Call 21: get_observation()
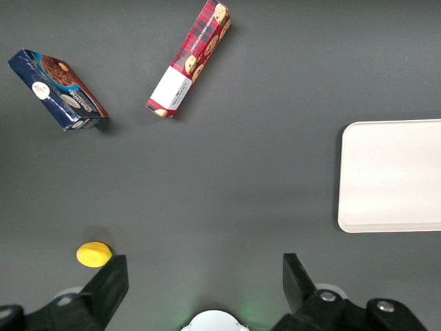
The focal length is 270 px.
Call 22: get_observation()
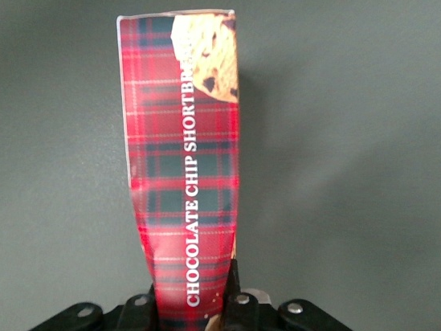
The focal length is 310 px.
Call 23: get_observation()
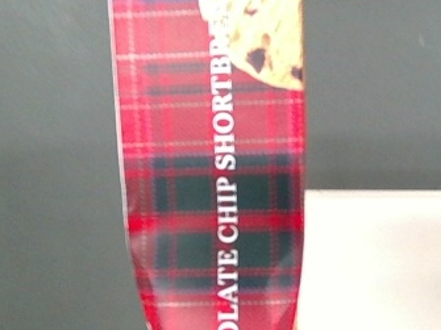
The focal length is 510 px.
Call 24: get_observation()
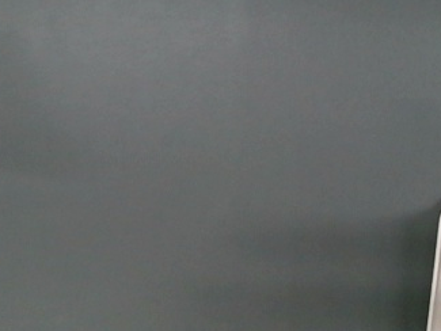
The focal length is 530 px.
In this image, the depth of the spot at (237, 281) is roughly 57cm.
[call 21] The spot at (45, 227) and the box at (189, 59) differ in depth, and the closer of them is the box at (189, 59).
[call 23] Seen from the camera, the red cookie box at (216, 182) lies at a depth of 11cm.
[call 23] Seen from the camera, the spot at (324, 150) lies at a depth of 46cm.
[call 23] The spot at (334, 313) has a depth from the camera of 47cm.
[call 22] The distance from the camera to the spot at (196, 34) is 10cm.
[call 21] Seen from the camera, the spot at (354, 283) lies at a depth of 69cm.
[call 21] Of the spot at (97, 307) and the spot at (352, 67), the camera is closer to the spot at (97, 307).
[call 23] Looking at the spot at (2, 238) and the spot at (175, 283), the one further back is the spot at (2, 238).
